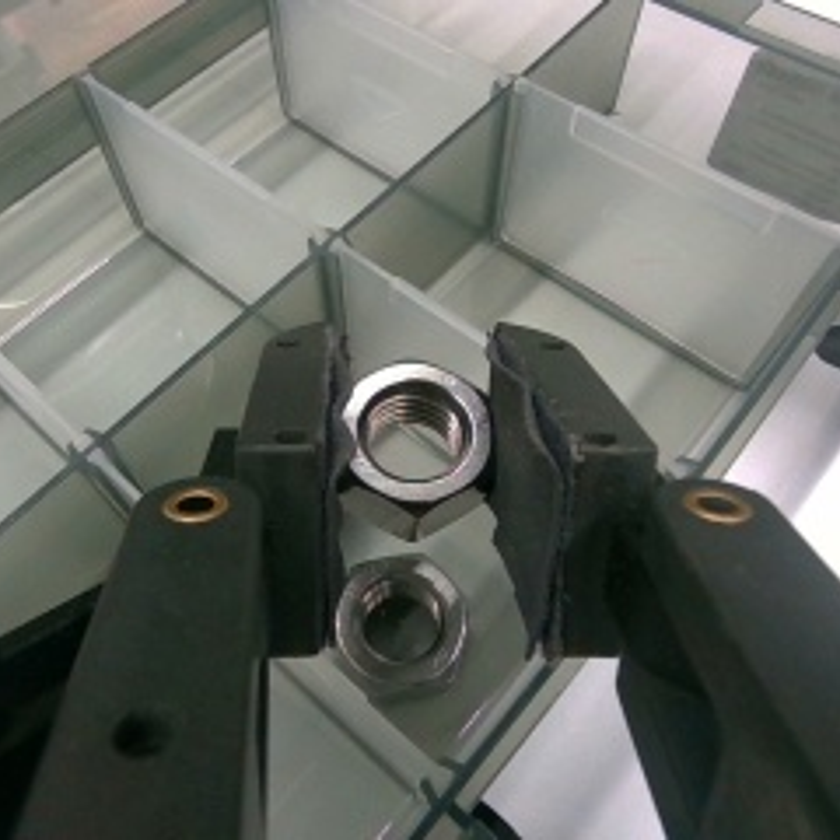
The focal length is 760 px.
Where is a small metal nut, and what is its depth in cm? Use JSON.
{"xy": [404, 607], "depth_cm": 12.8}
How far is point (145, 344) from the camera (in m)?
0.161
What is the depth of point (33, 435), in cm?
15.3
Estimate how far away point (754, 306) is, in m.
0.133
